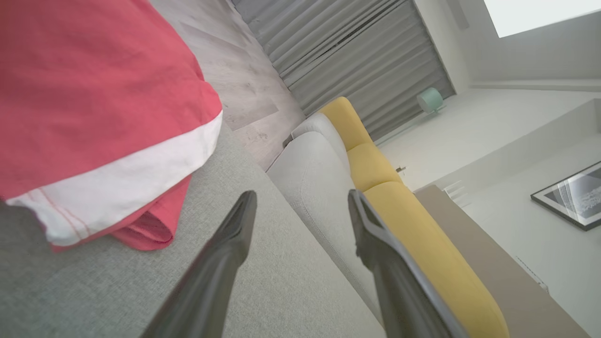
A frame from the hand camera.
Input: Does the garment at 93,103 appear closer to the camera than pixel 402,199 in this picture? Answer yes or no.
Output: Yes
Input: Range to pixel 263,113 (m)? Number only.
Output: 1.83
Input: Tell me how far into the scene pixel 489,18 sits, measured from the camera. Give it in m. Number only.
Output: 2.32
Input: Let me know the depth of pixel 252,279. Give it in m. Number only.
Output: 0.24
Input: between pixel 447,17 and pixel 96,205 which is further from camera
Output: pixel 447,17
